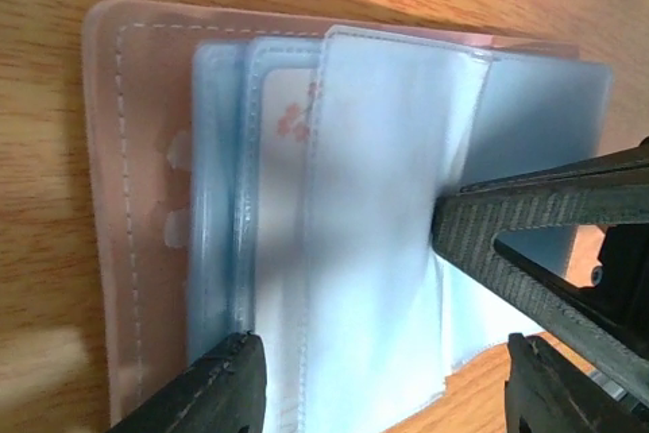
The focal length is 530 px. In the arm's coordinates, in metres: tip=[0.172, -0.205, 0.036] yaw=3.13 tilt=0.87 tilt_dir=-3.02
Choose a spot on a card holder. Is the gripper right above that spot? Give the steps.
Card holder: at (359, 262)
Spot straight below the gripper: (316, 322)
Offset right in the picture: about 0.013 m
Offset up in the picture: about 0.009 m
Picture right, in the arm's axes = (cos(yaw), sin(yaw)) = (cos(3.13), sin(3.13)) = (-1.000, 0.012)
Picture up, in the arm's axes = (-sin(yaw), cos(yaw)) = (-0.012, -1.000)
Move = offset right * picture right + offset up * picture up = 0.013 * (-1.000, 0.012) + 0.009 * (-0.012, -1.000) = (-0.013, -0.009) m
Goal = tip + move = (0.172, -0.205) + (-0.013, -0.009) = (0.159, -0.214) m
Length of the move = sqrt((-0.013)^2 + (-0.009)^2) = 0.016 m
Lined up (within 0.02 m)? 0.016 < 0.02, so yes
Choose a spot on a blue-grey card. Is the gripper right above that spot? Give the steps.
Blue-grey card: at (541, 120)
Spot straight below the gripper: (316, 322)
Offset right in the picture: about 0.079 m
Offset up in the picture: about 0.029 m
Picture right, in the arm's axes = (cos(yaw), sin(yaw)) = (cos(3.13), sin(3.13)) = (-1.000, 0.012)
Picture up, in the arm's axes = (-sin(yaw), cos(yaw)) = (-0.012, -1.000)
Move = offset right * picture right + offset up * picture up = 0.079 * (-1.000, 0.012) + 0.029 * (-0.012, -1.000) = (-0.079, -0.028) m
Goal = tip + move = (0.172, -0.205) + (-0.079, -0.028) = (0.093, -0.233) m
Length of the move = sqrt((-0.079)^2 + (-0.028)^2) = 0.084 m
Lined up (within 0.02 m)? 0.084 >= 0.02, so no
